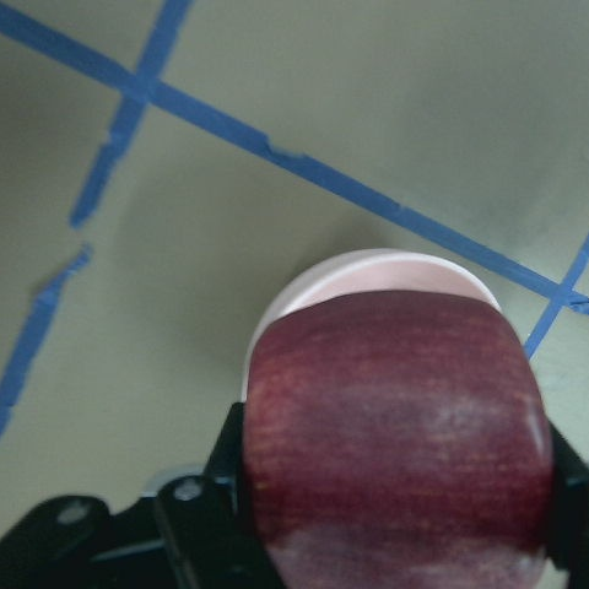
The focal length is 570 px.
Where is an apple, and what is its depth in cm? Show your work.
Location: (399, 459)
Opposite edges: (243, 439), (550, 439)
Apparent size = 550 - 243 = 307 px
Physical size ≈ 6.7 cm
Distance = focal length * physical size / apparent size = 570 * 6.7 / 307 = 12.4 cm
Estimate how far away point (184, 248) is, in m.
0.25
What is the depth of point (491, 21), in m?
0.26
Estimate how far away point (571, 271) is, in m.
0.32
